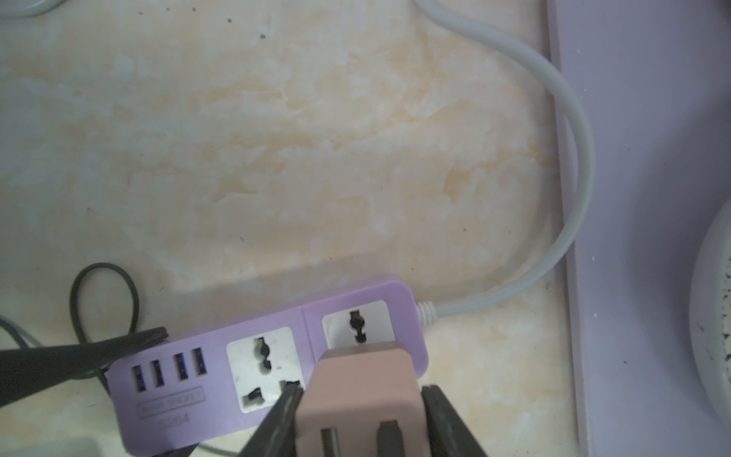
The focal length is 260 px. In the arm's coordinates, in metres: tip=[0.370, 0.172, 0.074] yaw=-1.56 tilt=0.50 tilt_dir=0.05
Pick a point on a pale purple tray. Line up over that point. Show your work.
Pale purple tray: at (643, 56)
Where the gripper would land: (363, 381)
Offset right in the image ≈ 0.165 m
Offset up in the image ≈ 0.153 m
Image right, in the arm's axes = (cos(yaw), sin(yaw)) = (cos(-1.56), sin(-1.56)) = (0.011, -1.000)
Image up, in the arm's axes = (-sin(yaw), cos(yaw)) = (1.000, 0.011)
Move = offset right × image right + offset up × image up = 0.165 × (0.011, -1.000) + 0.153 × (1.000, 0.011) = (0.155, -0.163) m
New position = tip + move = (0.370, 0.172) + (0.155, -0.163) = (0.525, 0.009) m
Distance to move = √(0.155² + (-0.163)²) = 0.225 m
Lined up before moving (within 0.02 m)? 0.225 ≥ 0.02, so no
